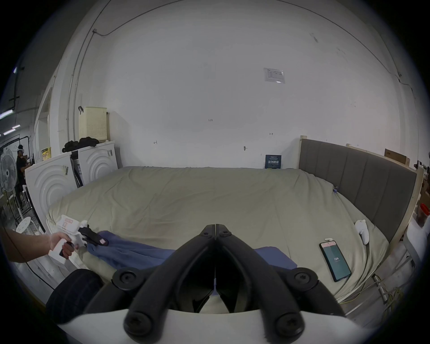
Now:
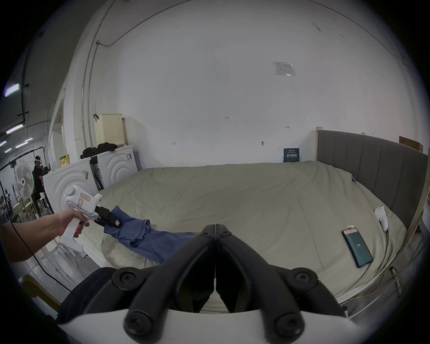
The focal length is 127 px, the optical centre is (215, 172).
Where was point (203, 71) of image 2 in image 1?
[192, 71]
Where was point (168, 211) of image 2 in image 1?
[143, 214]
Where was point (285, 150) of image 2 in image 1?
[267, 156]
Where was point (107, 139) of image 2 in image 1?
[90, 133]
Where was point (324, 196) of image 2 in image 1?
[303, 206]
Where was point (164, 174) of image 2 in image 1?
[143, 174]
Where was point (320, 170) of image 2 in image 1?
[301, 178]
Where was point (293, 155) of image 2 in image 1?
[274, 162]
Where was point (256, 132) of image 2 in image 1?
[239, 137]
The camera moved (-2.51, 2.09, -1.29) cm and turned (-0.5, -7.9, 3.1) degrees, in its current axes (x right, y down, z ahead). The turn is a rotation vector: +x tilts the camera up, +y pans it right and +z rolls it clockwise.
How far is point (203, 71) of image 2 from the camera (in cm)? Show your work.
In image 1: (192, 71)
Lens distortion: too large to triangulate
Depth by eye ≈ 108.6 cm
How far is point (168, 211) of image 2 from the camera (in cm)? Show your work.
In image 1: (143, 214)
Lens distortion: too large to triangulate
Depth by eye ≈ 55.0 cm
